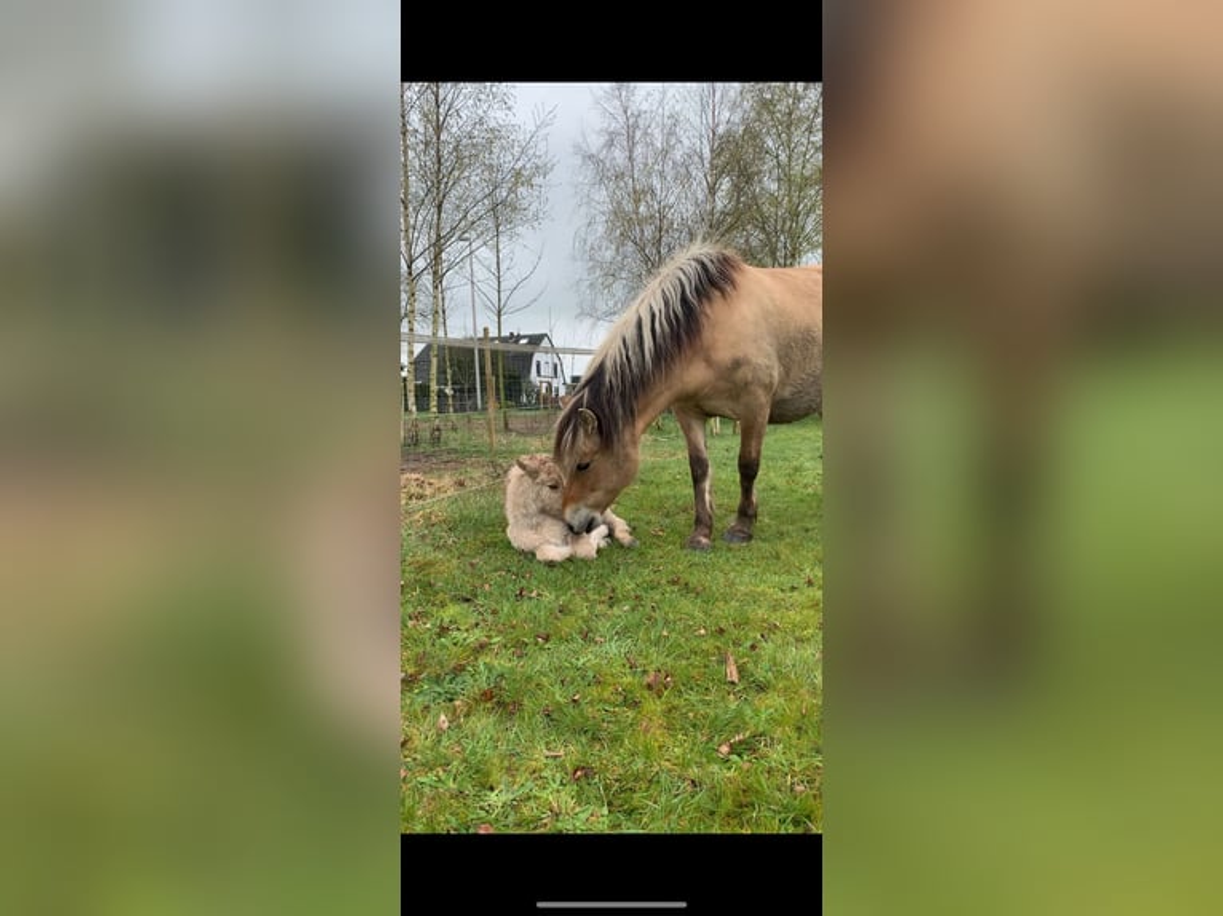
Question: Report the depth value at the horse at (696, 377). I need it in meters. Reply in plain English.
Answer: Roughly 3.42 m from the viewpoint.

